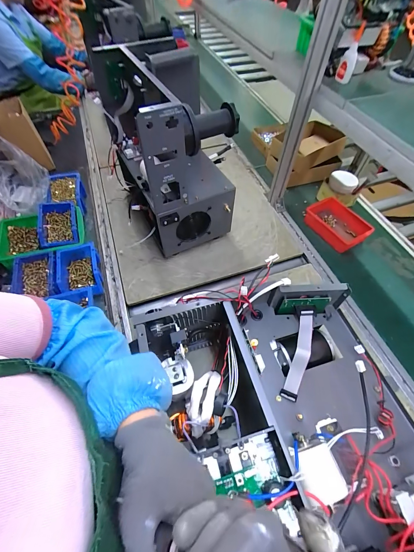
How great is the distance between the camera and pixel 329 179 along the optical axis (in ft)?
3.144

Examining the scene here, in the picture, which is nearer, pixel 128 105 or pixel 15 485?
pixel 15 485

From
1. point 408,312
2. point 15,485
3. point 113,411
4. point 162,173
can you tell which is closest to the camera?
point 15,485

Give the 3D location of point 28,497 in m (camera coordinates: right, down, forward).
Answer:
(-0.132, 0.164, 0.190)

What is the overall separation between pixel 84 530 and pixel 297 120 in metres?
0.987

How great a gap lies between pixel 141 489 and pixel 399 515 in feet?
1.197

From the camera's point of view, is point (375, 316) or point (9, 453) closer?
point (9, 453)

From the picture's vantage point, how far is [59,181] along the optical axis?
90.6 centimetres

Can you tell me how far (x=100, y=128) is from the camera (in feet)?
4.222

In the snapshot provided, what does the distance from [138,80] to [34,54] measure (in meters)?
1.138

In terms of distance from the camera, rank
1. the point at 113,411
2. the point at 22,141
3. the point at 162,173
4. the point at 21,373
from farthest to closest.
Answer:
the point at 22,141
the point at 162,173
the point at 113,411
the point at 21,373

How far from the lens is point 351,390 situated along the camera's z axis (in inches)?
18.94

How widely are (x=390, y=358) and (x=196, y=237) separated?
630 mm

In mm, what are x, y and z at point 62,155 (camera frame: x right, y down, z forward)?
(-632, -526, 1119)

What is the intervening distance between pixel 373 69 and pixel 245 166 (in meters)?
0.514

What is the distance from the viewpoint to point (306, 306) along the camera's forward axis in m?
0.557

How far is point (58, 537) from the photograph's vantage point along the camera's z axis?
0.197m

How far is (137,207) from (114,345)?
1.807 ft

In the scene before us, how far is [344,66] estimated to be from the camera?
700 millimetres

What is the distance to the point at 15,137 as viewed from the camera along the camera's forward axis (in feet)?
3.179

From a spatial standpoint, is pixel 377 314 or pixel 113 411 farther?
pixel 377 314

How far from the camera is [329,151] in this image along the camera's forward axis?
1.030 meters

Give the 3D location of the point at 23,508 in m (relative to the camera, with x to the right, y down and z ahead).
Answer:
(-0.133, 0.168, 0.185)
